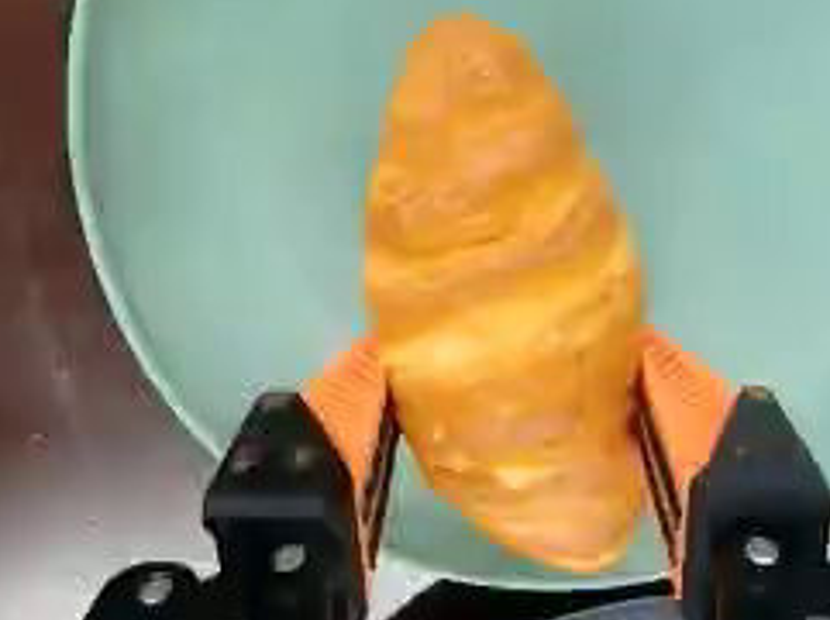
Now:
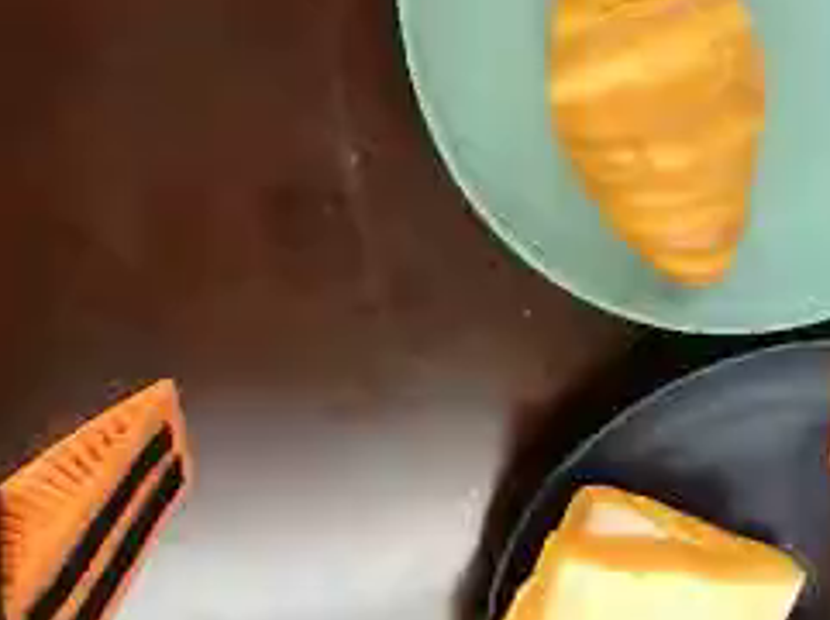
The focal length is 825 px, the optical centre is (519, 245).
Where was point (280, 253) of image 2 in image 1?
out of view
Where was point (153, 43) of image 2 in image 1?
out of view
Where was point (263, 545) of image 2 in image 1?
out of view
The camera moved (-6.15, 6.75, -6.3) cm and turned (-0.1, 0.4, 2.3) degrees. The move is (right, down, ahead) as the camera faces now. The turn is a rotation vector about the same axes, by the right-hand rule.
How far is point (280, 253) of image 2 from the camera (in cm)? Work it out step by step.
In image 1: out of view, so can't triangulate
Estimated depth: about 28.1 cm
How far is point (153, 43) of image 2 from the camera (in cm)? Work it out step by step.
In image 1: out of view, so can't triangulate
Estimated depth: about 25.0 cm
